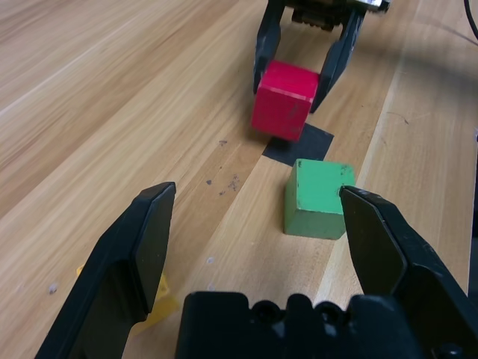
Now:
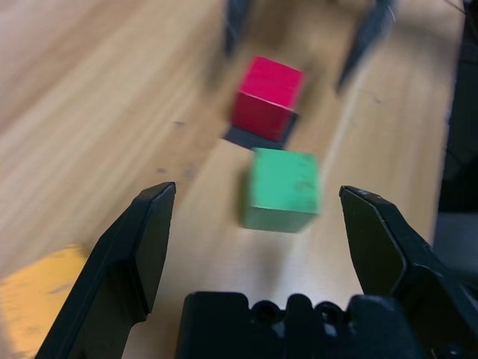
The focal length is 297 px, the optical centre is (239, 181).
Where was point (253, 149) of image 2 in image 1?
[293, 163]
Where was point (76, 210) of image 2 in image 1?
hidden
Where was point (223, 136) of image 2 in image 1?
[264, 153]
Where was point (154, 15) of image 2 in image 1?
[200, 52]
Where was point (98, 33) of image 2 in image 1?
[153, 68]
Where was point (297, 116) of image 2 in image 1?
[332, 136]
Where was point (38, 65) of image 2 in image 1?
[104, 95]
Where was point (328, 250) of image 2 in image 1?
hidden
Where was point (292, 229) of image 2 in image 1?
[331, 235]
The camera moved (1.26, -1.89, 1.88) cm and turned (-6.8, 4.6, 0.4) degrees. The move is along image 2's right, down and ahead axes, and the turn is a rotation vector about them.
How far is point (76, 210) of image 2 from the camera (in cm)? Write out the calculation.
Same point in image 1: hidden, so can't triangulate
Estimated depth ≈ 18.9 cm
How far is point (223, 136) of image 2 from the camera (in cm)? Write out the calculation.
Same point in image 1: (264, 153)
Lens distortion: small
Corrected for the turn = (264, 153) rotated by (6.8, -4.6, -0.4) degrees = (240, 117)
Disparity in y = 117 − 136 = -19 px
Pixels from centre = 117 − 181 = -64 px
Depth = (focal length × move down − pixels from centre × move ahead) / disparity = (297 × (-1.89) − (-64) × 1.88) / (-19) = (-561.33 − (-120.32)) / (-19) = -441.01 / (-19) = 23.2 cm
